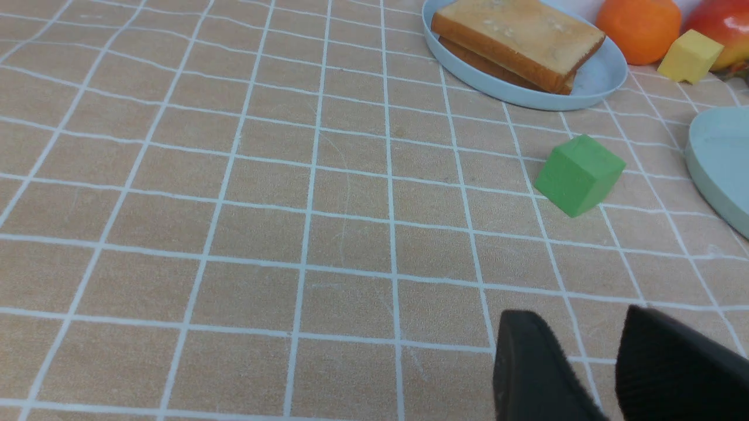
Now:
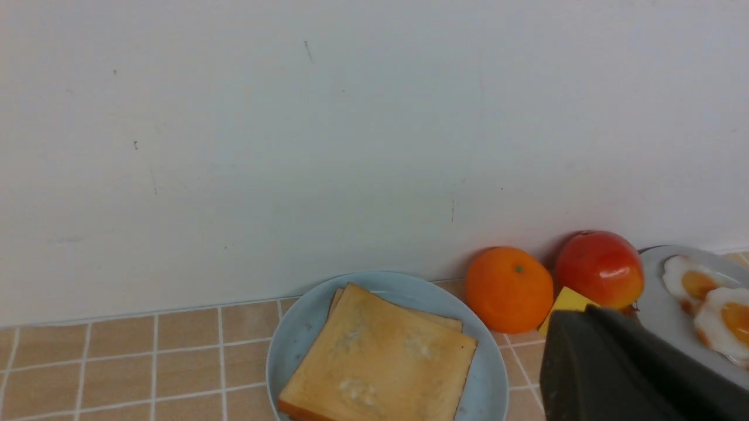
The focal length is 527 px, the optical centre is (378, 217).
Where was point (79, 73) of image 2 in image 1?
out of view
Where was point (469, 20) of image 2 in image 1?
out of view
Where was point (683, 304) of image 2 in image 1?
out of view
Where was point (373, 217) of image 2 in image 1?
out of view
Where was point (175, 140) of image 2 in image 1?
out of view
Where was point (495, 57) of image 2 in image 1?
out of view
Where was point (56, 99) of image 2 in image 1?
out of view
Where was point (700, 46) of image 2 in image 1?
out of view
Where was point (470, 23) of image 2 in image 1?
out of view
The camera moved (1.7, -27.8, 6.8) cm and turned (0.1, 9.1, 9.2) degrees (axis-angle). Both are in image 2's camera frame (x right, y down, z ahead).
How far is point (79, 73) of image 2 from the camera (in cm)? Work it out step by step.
Same point in image 1: out of view, so can't triangulate
Depth ≈ 27.9 cm
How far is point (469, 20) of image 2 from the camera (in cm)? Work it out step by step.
Same point in image 1: out of view, so can't triangulate
Depth ≈ 31.5 cm
